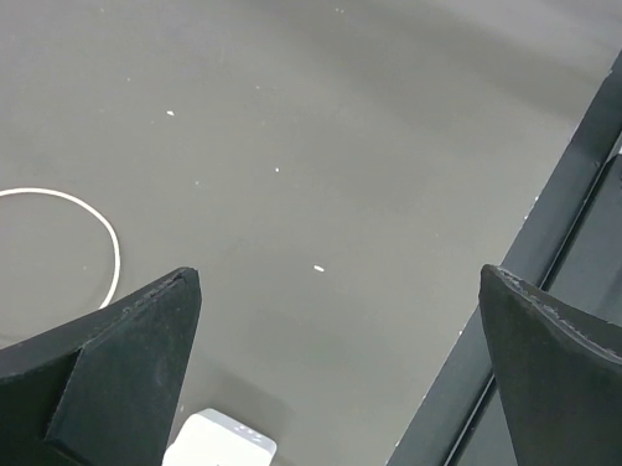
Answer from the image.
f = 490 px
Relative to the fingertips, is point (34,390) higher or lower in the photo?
Point (34,390) is lower in the photo.
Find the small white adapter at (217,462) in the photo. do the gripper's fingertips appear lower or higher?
In the photo, the gripper's fingertips appear higher than the small white adapter at (217,462).
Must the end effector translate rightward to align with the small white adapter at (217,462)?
No.
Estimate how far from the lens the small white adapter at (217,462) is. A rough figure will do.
Maybe 29 centimetres.
